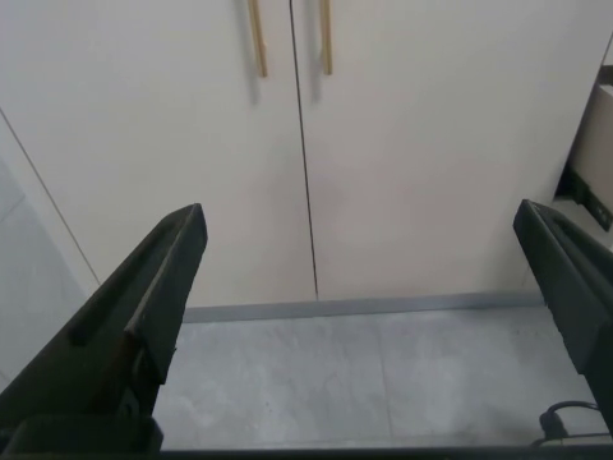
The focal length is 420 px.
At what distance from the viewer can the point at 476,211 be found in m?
0.70

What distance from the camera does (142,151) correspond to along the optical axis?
62.0cm

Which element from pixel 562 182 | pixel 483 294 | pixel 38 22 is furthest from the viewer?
pixel 483 294

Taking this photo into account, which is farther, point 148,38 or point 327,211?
point 327,211

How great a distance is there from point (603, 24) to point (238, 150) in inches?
20.52

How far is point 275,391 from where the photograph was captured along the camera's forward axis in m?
0.82

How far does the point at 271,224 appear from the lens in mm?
712

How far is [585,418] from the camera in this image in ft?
2.36

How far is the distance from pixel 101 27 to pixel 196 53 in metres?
0.11

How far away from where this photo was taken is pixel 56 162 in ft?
2.06

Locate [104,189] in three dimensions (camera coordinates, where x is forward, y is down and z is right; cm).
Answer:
(66.0, -6.3, -31.3)

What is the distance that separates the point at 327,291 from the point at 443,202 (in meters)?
0.29

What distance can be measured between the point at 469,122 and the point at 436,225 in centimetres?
19.8

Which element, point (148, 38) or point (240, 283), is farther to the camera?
point (240, 283)

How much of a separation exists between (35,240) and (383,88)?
1.933ft

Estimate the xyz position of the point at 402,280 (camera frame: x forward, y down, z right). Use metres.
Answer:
(0.812, 0.100, 0.195)

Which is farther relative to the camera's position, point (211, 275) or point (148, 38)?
point (211, 275)

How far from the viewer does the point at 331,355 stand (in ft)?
2.83

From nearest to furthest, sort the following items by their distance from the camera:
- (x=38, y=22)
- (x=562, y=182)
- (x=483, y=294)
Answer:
1. (x=38, y=22)
2. (x=562, y=182)
3. (x=483, y=294)

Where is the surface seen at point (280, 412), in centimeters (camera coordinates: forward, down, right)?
(78.8, 34.9, -4.8)

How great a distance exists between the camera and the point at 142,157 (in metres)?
0.63

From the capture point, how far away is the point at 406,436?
0.73 m

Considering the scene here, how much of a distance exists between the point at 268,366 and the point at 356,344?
191 millimetres
